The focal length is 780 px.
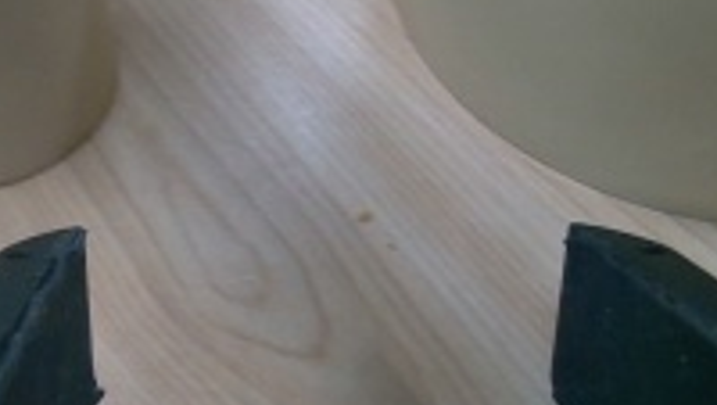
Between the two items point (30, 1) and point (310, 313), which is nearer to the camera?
point (30, 1)

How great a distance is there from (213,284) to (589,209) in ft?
0.231

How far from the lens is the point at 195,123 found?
15.2cm

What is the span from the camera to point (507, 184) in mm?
151

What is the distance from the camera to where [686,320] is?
76 mm

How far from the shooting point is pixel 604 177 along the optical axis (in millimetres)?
149

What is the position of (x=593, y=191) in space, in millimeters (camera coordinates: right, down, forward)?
(43, -2, 152)

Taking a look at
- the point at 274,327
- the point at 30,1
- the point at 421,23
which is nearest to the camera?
the point at 30,1

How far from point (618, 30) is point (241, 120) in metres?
0.070

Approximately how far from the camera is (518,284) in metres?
0.141

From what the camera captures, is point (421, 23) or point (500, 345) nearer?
point (500, 345)

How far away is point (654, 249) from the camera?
3.66 inches

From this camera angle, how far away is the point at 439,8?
15.3 cm

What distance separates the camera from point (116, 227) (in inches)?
5.47

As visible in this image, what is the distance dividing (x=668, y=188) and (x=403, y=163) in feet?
0.153

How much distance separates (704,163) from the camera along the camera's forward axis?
0.453ft

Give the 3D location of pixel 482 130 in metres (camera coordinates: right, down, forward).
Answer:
(0.023, -0.014, 0.157)

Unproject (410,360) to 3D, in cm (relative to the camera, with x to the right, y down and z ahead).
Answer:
(0.8, 2.6, 13.2)

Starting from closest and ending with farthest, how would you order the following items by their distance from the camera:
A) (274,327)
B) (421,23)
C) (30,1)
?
1. (30,1)
2. (274,327)
3. (421,23)

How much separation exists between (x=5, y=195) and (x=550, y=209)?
4.01 inches

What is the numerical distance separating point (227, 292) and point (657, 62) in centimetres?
7.8

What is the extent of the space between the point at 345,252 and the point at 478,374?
3.1 cm
